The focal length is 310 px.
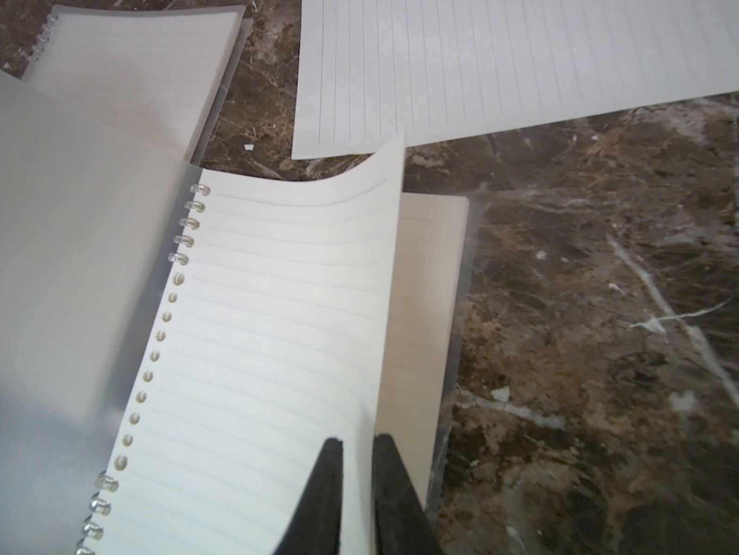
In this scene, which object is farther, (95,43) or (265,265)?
(95,43)

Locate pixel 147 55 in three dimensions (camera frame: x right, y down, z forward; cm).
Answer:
(-16.2, -15.0, 21.7)

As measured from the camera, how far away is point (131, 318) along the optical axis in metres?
0.17

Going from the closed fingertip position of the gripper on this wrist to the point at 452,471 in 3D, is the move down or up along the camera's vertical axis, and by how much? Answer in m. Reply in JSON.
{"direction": "down", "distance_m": 0.022}

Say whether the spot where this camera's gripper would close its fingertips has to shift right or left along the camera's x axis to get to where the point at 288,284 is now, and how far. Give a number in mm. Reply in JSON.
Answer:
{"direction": "left", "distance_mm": 37}

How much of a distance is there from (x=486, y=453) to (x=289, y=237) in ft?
0.41

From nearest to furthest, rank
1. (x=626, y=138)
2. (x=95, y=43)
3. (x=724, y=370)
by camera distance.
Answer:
1. (x=724, y=370)
2. (x=626, y=138)
3. (x=95, y=43)

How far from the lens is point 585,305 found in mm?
131

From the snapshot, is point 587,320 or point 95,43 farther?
point 95,43

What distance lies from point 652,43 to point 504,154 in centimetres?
8.2

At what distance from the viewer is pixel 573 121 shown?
14.9cm

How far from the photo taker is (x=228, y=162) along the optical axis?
7.32 inches

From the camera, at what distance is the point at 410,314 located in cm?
14.1

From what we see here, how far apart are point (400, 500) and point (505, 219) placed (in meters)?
0.12

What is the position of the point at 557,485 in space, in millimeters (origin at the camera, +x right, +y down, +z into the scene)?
(70, 72, 119)

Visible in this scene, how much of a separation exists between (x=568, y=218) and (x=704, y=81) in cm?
8.1

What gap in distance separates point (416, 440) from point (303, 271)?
0.09 meters

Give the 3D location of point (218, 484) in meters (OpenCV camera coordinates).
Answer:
(-0.068, 0.087, 0.137)

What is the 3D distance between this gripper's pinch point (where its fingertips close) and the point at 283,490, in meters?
0.06

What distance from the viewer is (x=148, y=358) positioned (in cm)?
15.8

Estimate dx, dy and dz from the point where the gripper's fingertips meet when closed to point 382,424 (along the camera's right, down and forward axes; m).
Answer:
(0.009, 0.008, 0.038)

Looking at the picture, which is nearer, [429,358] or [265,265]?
[429,358]

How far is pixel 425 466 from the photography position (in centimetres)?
12.8

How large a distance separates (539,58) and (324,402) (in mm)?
188

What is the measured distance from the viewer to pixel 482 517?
12.1 centimetres

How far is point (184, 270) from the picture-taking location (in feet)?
0.55

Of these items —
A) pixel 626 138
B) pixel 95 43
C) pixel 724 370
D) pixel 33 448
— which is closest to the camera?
pixel 724 370
